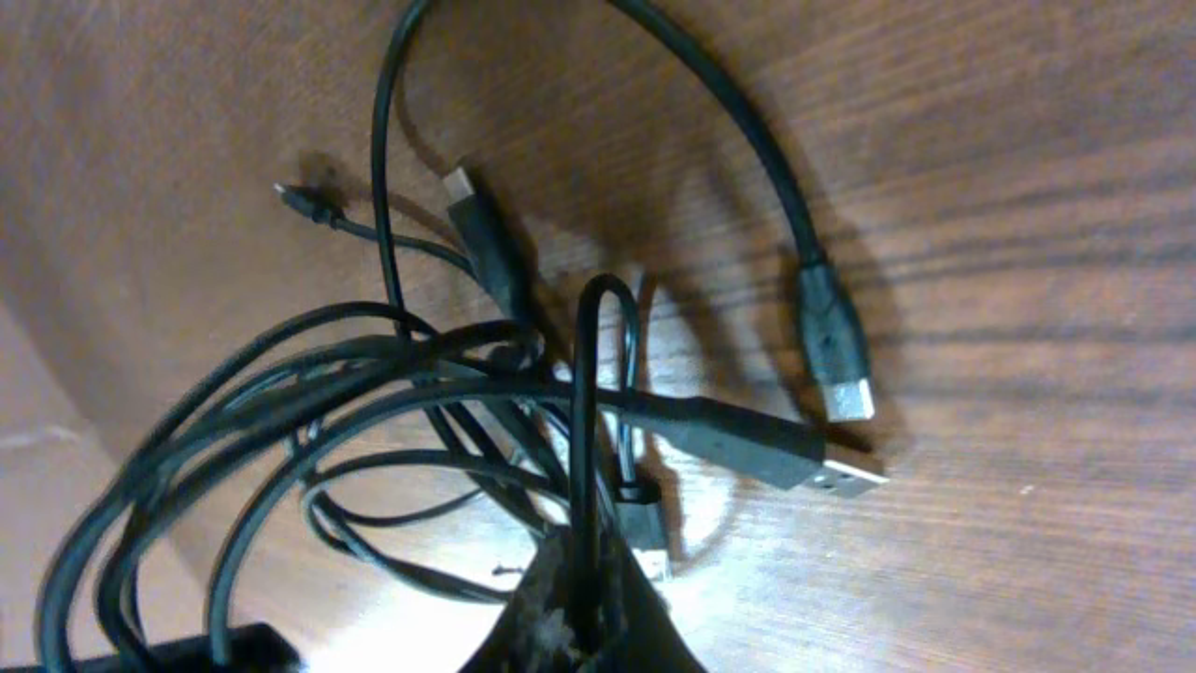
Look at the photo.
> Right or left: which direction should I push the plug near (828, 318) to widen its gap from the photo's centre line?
right
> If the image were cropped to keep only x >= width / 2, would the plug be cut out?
no
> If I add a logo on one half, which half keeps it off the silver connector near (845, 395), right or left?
left
